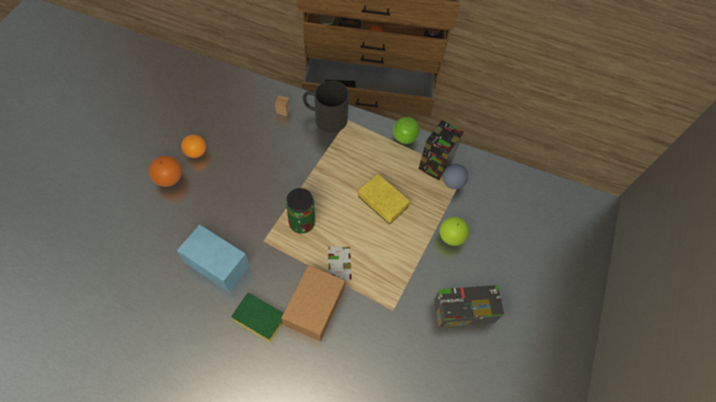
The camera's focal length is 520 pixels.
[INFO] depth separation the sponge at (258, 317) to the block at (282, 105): 0.26m
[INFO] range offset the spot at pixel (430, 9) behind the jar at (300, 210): 0.84m
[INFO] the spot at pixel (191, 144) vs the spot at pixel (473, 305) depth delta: 0.18m
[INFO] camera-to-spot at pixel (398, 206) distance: 1.29m
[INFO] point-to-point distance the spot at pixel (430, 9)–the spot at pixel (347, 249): 1.18m
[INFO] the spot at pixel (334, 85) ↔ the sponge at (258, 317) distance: 0.63m
